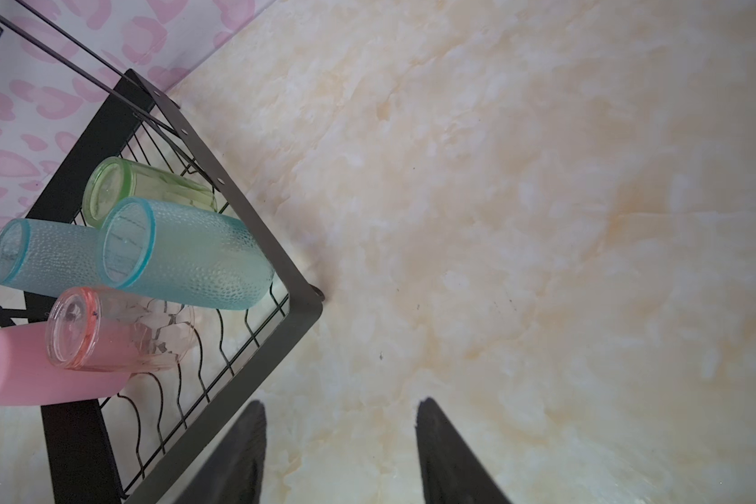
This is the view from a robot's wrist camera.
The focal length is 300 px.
How far should the hand move laterally to line up with the opaque pink cup @ [15, 377]? Answer in cm. No need to be exact. Just the number. Positive means right. -> -27
How far should the hand move laterally to line up with the rack @ [78, 449]? Answer in cm. No need to be exact. Just the number. Count right as positive. -> -26
Before grasping, in my camera's picture, do I need to go up or down to point straight at the rack @ [78, 449]? -> down
Looking down the gripper's axis, how far ahead of the tips is the opaque pink cup @ [15, 377]? Answer in cm. No need to be exact. Just the number. -> 12
Approach-axis distance from fingertips to the rack @ [78, 449], please. Answer in cm. No need to be exact. Just the number. -> 12
